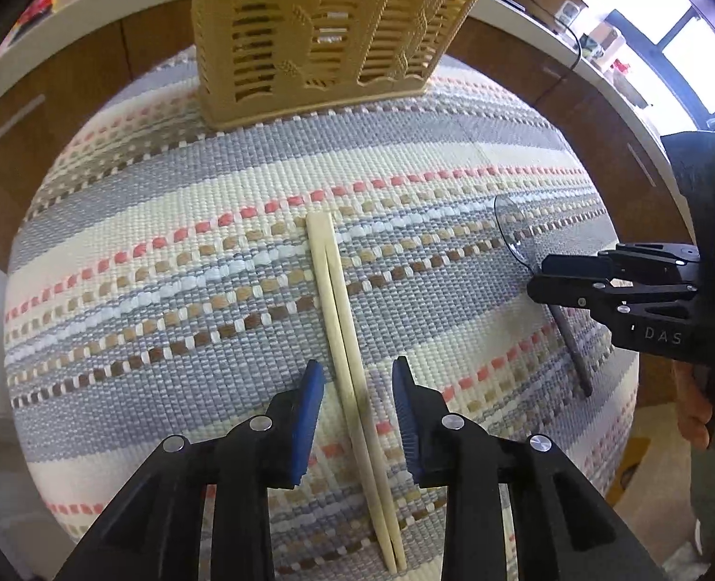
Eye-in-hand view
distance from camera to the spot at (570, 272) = 165 millimetres.
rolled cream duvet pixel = No rolled cream duvet in this image.
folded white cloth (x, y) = Not visible.
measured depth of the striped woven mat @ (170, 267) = 125 millimetres.
